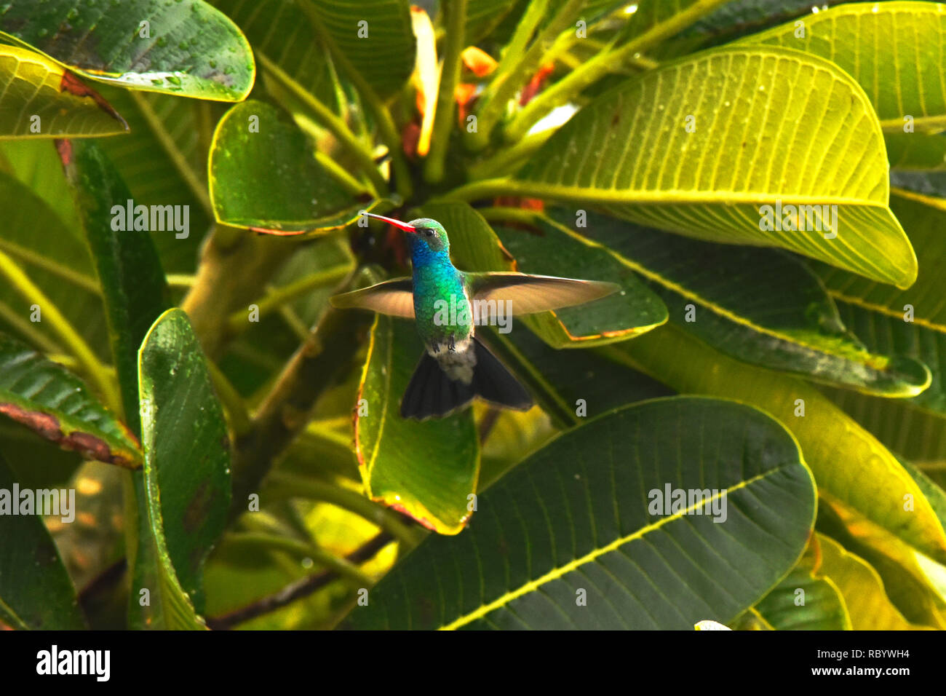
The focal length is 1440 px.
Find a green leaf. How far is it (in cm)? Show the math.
Pixel: (617, 531)
Opposite edges: (348, 617), (810, 473)
Span in the image = √((810 − 348)² + (617 − 473)²) = 484 px
Actual span ≈ 20.5 cm
Distance = focal length × actual span / span in the image = 1440 × 20.5 / 484 = 61.0 cm
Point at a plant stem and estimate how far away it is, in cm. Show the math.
Pixel: (295, 396)
Opposite edges: (231, 512), (354, 312)
Span in the image = √((354 − 231)² + (512 − 312)²) = 235 px
Actual span ≈ 10.9 cm
Distance = focal length × actual span / span in the image = 1440 × 10.9 / 235 = 66.8 cm
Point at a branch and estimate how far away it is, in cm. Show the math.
Pixel: (297, 588)
Opposite edges: (214, 630), (391, 539)
Span in the image = √((391 − 214)² + (630 − 539)²) = 199 px
Actual span ≈ 10.8 cm
Distance = focal length × actual span / span in the image = 1440 × 10.8 / 199 = 78.2 cm
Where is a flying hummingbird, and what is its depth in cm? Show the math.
Pixel: (459, 321)
Opposite edges: (331, 298), (615, 290)
Span in the image = √((615 − 331)² + (298 − 290)²) = 284 px
Actual span ≈ 11.3 cm
Distance = focal length × actual span / span in the image = 1440 × 11.3 / 284 = 57.3 cm
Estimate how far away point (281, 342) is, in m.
0.85
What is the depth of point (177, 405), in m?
0.54
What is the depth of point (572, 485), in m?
0.62
